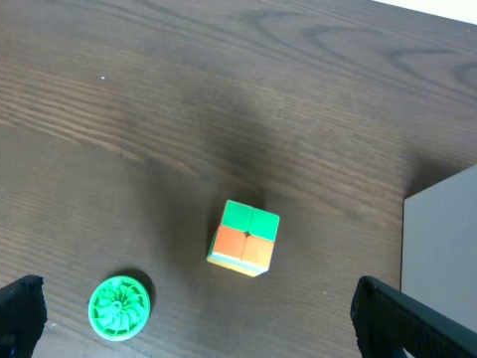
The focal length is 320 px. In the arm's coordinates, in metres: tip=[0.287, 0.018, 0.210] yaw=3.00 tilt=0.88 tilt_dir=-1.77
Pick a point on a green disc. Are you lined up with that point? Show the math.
Green disc: pixel (119, 299)
Where the gripper would land, going straight down: (175, 312)
Offset right in the picture ≈ -0.049 m
Offset up in the picture ≈ 0.008 m
Picture right, in the arm's axes = (cos(yaw), sin(yaw)) = (cos(3.00), sin(3.00)) = (-0.990, 0.141)
Picture up, in the arm's axes = (-sin(yaw), cos(yaw)) = (-0.141, -0.990)
Move = offset right × picture right + offset up × picture up = -0.049 × (-0.990, 0.141) + 0.008 × (-0.141, -0.990) = (0.047, -0.015) m
New position = tip + move = (0.287, 0.018) + (0.047, -0.015) = (0.334, 0.003) m
Distance to move = √(0.047² + (-0.015)²) = 0.049 m
Lined up (within 0.02 m)? 0.049 ≥ 0.02, so no
